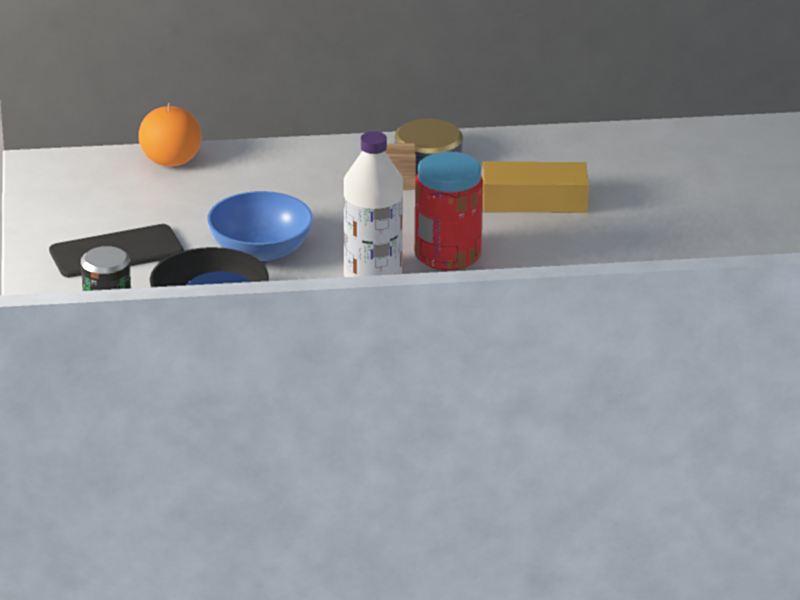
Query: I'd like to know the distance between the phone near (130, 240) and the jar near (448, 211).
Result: 0.39 m.
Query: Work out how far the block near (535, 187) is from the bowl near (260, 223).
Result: 0.33 m.
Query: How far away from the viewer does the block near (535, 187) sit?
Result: 3.38 m.
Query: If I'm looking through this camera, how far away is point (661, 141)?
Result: 3.55 m.
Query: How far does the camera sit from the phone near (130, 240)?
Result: 3.32 m.
